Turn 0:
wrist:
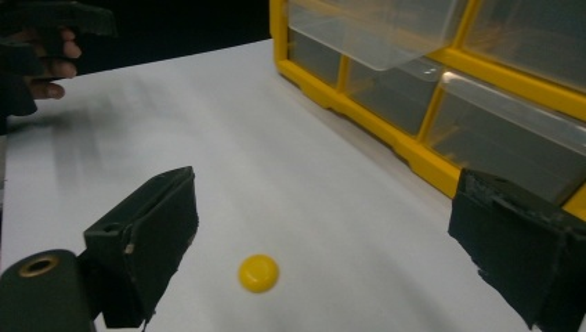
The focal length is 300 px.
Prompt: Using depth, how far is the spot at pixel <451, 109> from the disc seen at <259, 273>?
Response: 207 mm

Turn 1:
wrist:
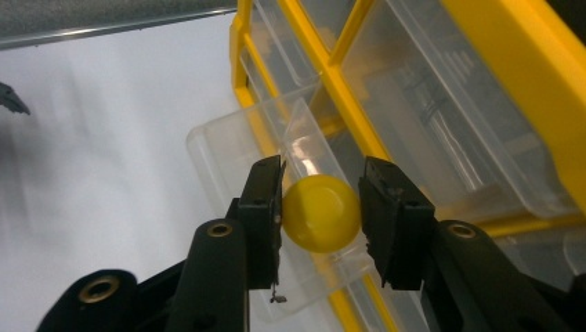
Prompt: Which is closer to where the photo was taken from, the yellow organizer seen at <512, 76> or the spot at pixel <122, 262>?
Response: The yellow organizer seen at <512, 76> is closest.

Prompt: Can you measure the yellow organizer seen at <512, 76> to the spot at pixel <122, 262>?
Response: Somewhere around 360 mm.

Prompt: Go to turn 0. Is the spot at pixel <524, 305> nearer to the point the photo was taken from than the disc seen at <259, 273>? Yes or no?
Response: Yes.

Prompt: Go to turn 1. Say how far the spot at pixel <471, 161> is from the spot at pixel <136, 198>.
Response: About 335 mm.

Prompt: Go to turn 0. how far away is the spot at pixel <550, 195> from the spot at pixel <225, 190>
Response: That's roughly 258 mm.

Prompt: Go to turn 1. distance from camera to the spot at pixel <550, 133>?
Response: The spot at pixel <550, 133> sits about 87 mm away.

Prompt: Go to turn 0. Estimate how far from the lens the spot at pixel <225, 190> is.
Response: Its depth is about 280 mm.

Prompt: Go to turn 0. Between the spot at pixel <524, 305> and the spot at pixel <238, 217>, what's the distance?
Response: Roughly 214 mm.

